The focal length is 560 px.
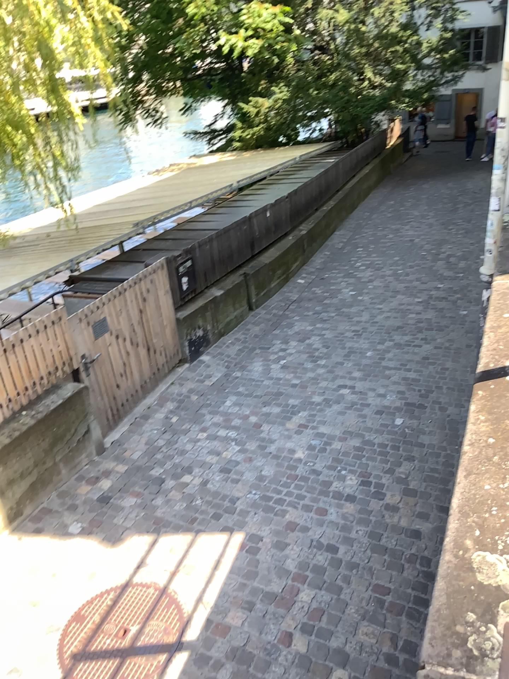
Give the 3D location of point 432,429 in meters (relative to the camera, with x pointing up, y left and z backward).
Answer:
(-0.77, -1.47, -4.70)

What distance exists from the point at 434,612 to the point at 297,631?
192cm

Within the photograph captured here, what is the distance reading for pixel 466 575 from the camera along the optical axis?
1.49 meters

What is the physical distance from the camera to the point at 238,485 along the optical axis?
433 centimetres

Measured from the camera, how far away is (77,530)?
4.00 meters

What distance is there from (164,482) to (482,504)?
124 inches

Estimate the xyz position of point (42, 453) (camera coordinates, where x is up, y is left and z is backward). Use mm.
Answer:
(-869, 1597, -4230)

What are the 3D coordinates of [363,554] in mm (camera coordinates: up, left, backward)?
(-1368, -680, -3562)

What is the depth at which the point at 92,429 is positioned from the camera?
4.80m

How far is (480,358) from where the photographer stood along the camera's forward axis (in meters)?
2.35

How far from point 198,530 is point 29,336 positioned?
1.85 m

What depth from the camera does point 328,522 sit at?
386cm

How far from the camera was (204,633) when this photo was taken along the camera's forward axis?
10.2 feet

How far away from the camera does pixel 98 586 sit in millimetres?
3520

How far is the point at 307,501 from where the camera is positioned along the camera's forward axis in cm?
409

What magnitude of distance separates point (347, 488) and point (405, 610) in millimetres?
1112

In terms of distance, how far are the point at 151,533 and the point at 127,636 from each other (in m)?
0.84
